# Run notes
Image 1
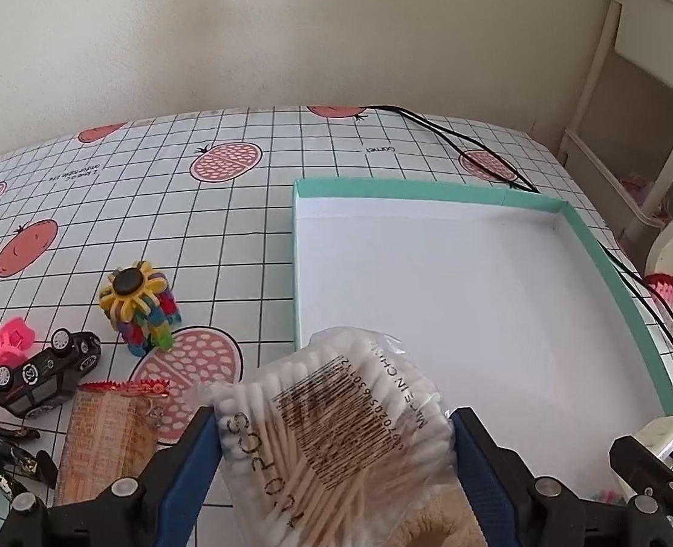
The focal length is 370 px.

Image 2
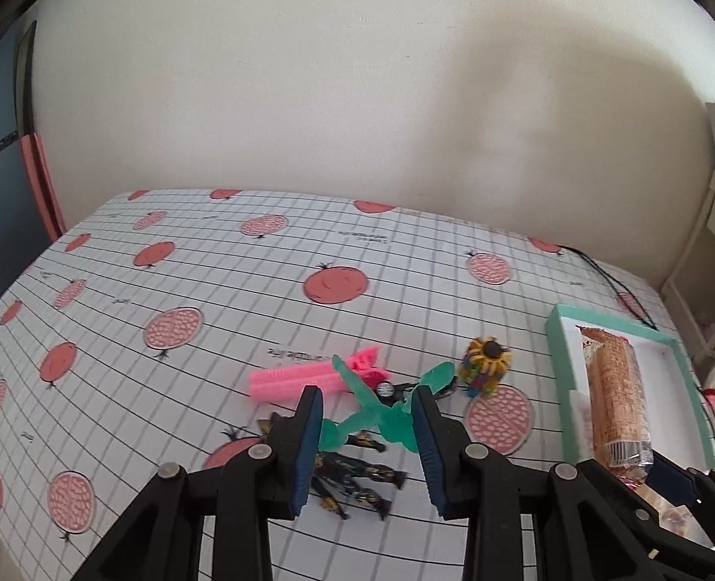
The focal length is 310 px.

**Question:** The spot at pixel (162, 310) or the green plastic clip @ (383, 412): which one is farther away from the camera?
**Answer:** the spot at pixel (162, 310)

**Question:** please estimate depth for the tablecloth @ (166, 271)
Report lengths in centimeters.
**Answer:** 35.1 centimetres

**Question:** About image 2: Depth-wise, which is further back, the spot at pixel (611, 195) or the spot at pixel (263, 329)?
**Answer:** the spot at pixel (611, 195)

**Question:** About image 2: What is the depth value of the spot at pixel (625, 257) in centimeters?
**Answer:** 44.0 centimetres

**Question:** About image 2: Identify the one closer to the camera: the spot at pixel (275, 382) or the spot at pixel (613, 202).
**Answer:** the spot at pixel (275, 382)

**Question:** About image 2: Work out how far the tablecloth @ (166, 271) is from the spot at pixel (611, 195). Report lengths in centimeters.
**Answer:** 72.5 centimetres

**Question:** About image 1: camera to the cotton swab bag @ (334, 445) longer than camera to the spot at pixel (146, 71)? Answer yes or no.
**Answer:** no

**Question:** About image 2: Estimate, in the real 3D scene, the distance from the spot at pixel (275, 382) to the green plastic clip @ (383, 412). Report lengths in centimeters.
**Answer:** 11.4 centimetres

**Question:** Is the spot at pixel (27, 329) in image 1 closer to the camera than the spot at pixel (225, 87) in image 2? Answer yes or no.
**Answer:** yes

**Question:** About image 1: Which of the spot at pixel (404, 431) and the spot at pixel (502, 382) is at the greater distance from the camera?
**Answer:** the spot at pixel (502, 382)

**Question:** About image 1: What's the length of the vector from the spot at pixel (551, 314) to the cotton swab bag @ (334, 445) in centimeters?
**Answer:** 19.5 centimetres

